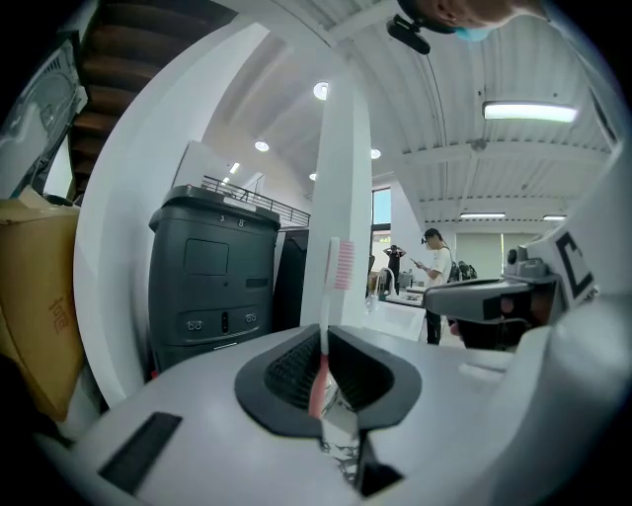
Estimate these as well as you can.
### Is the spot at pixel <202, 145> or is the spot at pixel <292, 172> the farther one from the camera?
the spot at pixel <292, 172>

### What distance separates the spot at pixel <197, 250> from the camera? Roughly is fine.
~0.4 m

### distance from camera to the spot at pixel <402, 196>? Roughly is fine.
~4.9 m

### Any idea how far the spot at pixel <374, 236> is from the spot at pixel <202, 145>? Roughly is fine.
~6.0 m

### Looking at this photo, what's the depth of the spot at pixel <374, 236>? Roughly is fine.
~5.9 m

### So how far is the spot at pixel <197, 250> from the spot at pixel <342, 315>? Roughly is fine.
~0.6 m

